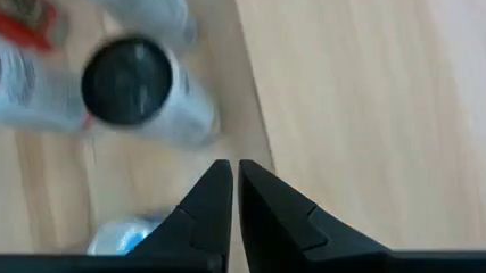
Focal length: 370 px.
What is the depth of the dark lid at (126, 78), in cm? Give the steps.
Actual size ≈ 4.9 cm
Endpoints: (126, 36), (126, 124)
Size in pixels = 124 - 36 = 88 px
Distance from the camera = focal length * actual size / size in pixels = 370 * 4.9 / 88 = 20.6 cm
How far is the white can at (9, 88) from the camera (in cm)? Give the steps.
Actual size ≈ 4.9 cm
Endpoints: (4, 123), (16, 47)
Size in pixels = sqrt((16 - 4)^2 + (123 - 47)^2) = 77 px
Distance from the camera = focal length * actual size / size in pixels = 370 * 4.9 / 77 = 23.5 cm
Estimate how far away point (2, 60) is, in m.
0.22
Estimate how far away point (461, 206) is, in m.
0.26
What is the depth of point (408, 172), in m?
0.27
